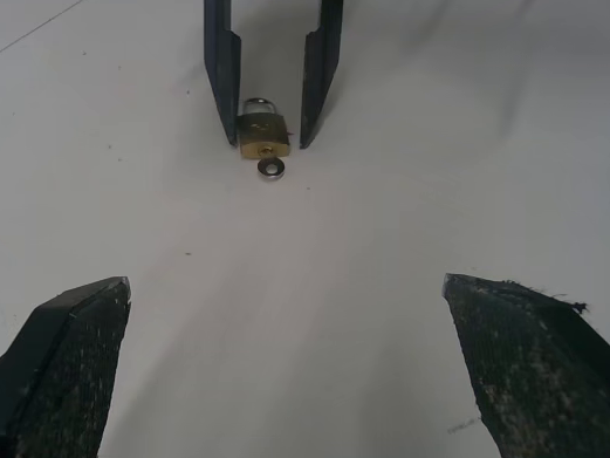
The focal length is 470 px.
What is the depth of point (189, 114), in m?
0.240
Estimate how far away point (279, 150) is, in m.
0.214
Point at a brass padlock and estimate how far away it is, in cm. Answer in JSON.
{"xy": [261, 129], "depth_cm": 21.7}
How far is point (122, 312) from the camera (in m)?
0.100
